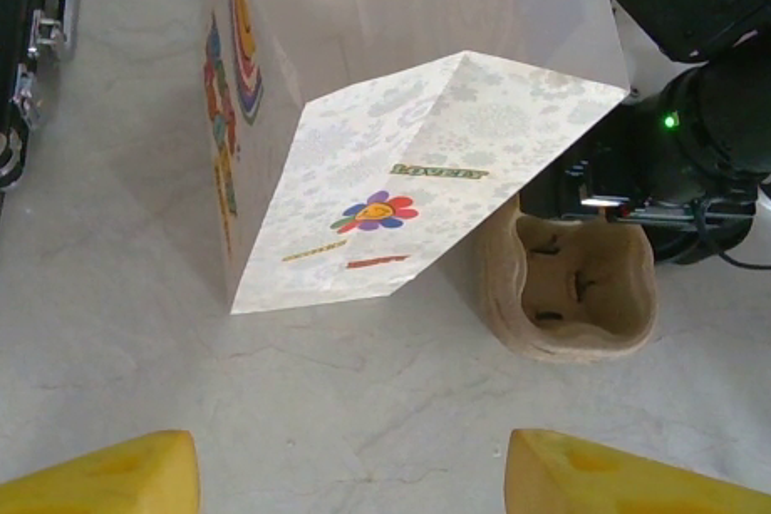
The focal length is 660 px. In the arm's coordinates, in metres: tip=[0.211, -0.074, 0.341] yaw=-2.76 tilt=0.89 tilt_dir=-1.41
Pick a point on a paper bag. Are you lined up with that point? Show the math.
Paper bag: at (413, 47)
Where the gripper would land if it went straight down: (205, 493)
Gap right in the picture ≈ 0.098 m
Gap up in the picture ≈ 0.246 m
Picture right, in the arm's axes = (cos(yaw), sin(yaw)) = (cos(-2.76), sin(-2.76)) = (-0.928, -0.372)
Picture up, in the arm's axes = (-sin(yaw), cos(yaw)) = (0.372, -0.928)
Move = gap right × picture right + gap up × picture up = 0.098 × (-0.928, -0.372) + 0.246 × (0.372, -0.928) = (0.001, -0.265) m
Target = tip + move = (0.211, -0.074) + (0.001, -0.265) = (0.212, -0.339) m
Length of the move = √(0.001² + (-0.265)²) = 0.265 m
Lined up (within 0.02 m)? 0.265 ≥ 0.02, so no
